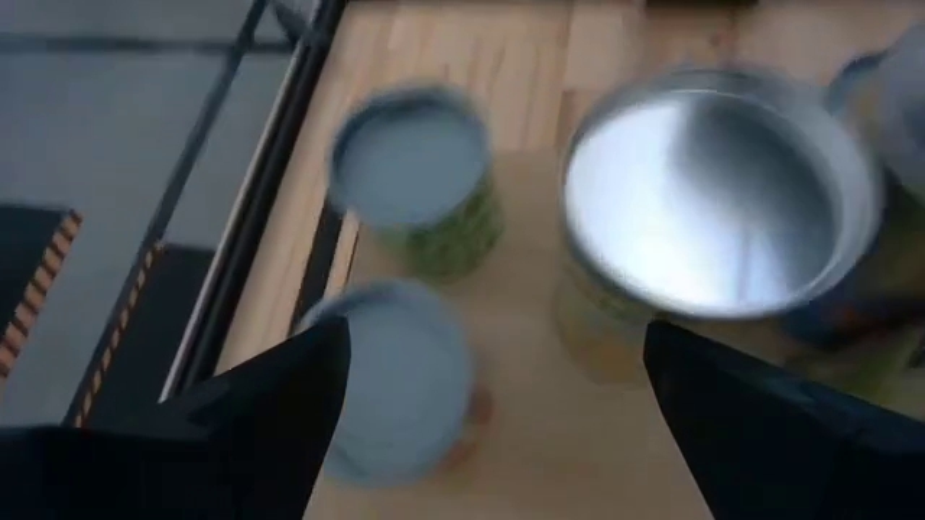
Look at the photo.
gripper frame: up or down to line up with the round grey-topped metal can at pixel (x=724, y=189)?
up
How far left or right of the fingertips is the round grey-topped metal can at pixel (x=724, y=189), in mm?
right 55
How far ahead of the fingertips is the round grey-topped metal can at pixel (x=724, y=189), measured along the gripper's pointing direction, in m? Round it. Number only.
0.02
